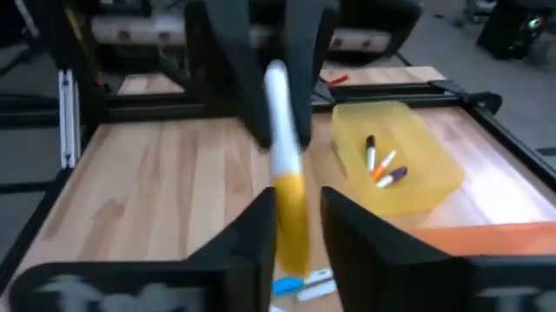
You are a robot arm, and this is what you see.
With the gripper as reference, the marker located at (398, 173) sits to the right.
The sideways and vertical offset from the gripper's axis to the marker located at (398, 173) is 178 millimetres right and 125 millimetres down.
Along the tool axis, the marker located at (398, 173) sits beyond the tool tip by 302 millimetres.
